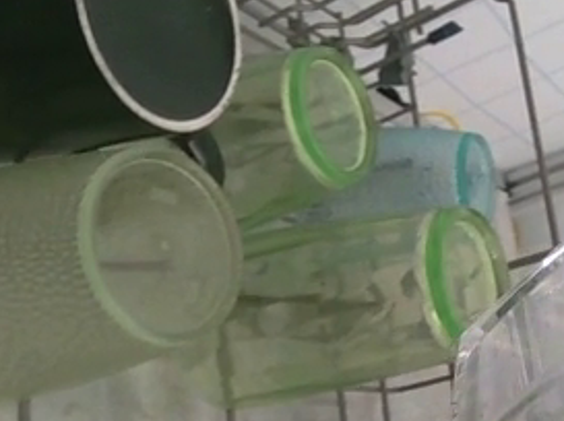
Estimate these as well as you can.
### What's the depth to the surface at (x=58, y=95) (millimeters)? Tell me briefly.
The surface at (x=58, y=95) sits 274 mm from the camera.

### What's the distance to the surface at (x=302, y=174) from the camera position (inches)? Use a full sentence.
From the viewpoint of this photo, the surface at (x=302, y=174) is 13.9 in away.

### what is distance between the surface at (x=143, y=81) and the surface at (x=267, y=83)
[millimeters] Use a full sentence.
The actual distance between the surface at (x=143, y=81) and the surface at (x=267, y=83) is close to 90 mm.

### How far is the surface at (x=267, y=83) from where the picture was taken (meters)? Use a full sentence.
From the viewpoint of this photo, the surface at (x=267, y=83) is 0.356 m away.

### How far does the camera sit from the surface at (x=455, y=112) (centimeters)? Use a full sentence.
Along the camera's viewing axis, the surface at (x=455, y=112) is 78.3 cm out.

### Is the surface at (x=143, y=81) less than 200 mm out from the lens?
No

